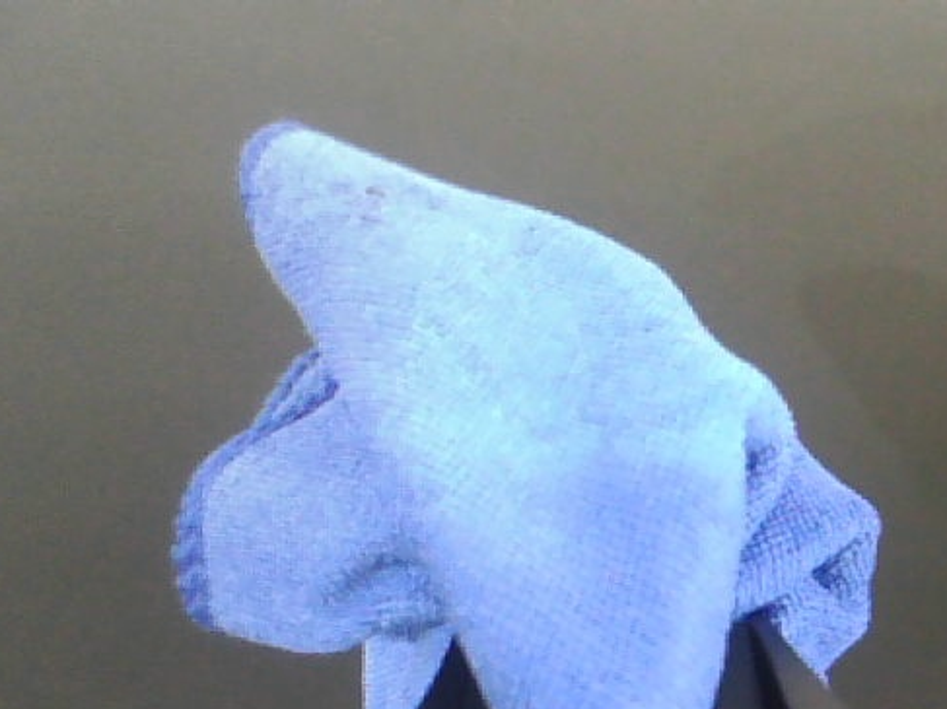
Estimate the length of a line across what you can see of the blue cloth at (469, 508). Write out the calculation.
Real size ≈ 6.5 cm
Endpoints: (365, 656), (646, 260)
Apparent size = √((646 − 365)² + (656 − 260)²) = 486 px
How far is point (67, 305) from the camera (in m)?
0.40
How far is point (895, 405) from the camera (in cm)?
43.3
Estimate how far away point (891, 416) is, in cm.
42.9
